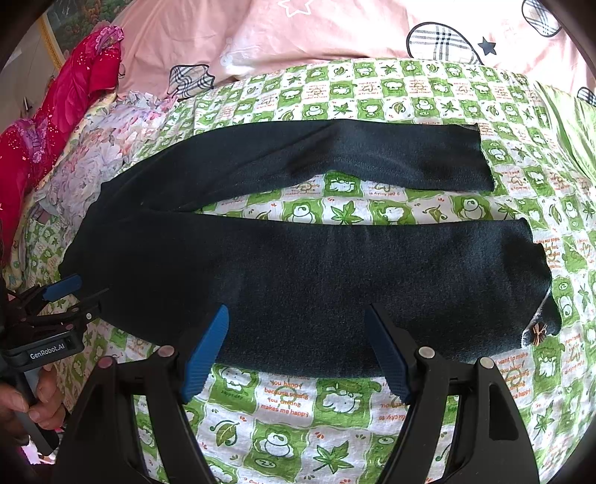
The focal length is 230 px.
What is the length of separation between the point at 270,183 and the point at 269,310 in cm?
13.5

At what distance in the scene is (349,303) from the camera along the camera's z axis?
0.500ft

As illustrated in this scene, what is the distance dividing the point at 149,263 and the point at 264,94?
0.319 m

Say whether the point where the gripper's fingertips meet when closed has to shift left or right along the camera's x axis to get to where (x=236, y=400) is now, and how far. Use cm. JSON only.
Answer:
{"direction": "left", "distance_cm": 4.5}

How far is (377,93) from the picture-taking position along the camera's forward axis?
0.271m

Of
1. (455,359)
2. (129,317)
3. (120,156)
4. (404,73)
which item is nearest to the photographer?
(455,359)

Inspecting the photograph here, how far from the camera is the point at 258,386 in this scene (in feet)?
0.463

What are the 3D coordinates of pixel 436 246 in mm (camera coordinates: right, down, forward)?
(105, 1, 149)

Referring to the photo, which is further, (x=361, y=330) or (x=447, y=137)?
(x=447, y=137)

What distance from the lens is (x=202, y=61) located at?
14.13 inches

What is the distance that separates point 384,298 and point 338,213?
8.5cm

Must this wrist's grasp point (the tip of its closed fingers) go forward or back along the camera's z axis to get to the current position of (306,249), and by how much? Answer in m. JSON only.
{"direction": "forward", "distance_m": 0.056}

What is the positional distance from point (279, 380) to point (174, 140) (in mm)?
441

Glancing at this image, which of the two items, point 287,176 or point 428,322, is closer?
point 428,322

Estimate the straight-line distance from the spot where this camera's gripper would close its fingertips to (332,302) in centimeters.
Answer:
3.7

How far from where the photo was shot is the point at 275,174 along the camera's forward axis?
0.787 feet

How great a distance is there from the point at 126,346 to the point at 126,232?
0.539 feet

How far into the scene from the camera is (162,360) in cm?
6.4

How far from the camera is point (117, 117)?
1.312ft

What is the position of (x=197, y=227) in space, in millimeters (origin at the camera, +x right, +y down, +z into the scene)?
(-103, -19, 225)

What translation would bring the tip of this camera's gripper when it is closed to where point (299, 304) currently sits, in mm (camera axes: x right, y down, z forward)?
(2, 6, 34)

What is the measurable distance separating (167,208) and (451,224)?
0.319 meters

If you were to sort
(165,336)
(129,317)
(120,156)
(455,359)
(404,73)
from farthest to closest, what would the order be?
(120,156)
(404,73)
(129,317)
(165,336)
(455,359)

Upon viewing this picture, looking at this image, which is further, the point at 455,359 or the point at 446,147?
the point at 446,147

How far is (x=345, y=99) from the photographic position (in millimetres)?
283

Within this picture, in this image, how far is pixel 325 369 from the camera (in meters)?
0.133

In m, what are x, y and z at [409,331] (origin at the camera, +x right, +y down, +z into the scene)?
(0.073, 0.055, 0.127)
